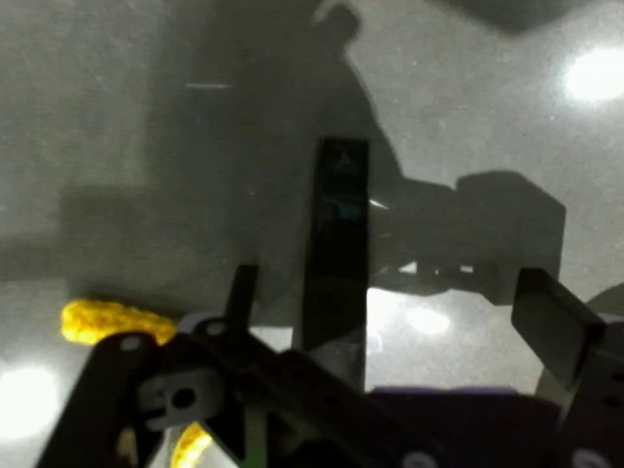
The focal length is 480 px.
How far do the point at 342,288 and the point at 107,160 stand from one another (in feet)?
0.274

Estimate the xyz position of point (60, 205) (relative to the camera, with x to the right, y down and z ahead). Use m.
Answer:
(-0.078, -0.009, 0.146)

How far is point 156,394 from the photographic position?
0.106 m

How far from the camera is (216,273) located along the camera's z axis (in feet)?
0.514

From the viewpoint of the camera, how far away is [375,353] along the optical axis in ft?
0.553

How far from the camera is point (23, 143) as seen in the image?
0.459 feet

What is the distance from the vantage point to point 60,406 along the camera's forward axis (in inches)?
6.32

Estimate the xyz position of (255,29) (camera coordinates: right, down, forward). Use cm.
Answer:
(-1.7, -6.1, 14.1)

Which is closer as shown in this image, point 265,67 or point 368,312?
point 265,67

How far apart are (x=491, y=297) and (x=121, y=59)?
0.467 feet

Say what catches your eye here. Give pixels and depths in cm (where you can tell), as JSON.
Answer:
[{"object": "black handle", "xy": [337, 254], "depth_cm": 15.5}, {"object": "yellow strand", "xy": [106, 322]}]

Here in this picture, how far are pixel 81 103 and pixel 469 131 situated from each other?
0.393 feet

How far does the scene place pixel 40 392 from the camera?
15.9 centimetres

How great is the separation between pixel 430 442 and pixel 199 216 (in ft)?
0.337

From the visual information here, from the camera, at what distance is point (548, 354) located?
0.141m

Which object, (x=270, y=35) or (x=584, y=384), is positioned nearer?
(x=584, y=384)

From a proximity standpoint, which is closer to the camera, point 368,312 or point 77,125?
point 77,125

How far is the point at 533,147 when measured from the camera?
0.520ft
